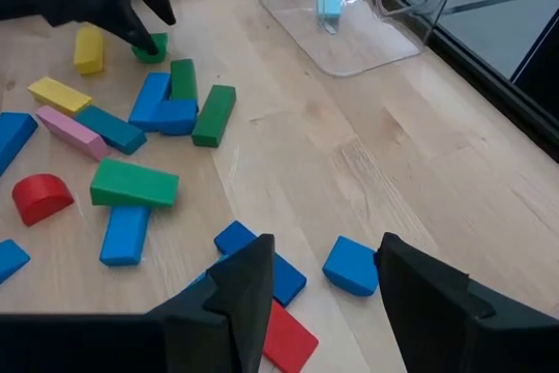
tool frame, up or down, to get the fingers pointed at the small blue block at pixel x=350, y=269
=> Go down.
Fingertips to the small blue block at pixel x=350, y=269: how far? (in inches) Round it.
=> It's 5 in.
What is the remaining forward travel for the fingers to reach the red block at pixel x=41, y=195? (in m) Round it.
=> Looks like 0.15 m.
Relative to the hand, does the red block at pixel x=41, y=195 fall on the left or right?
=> Should be left.
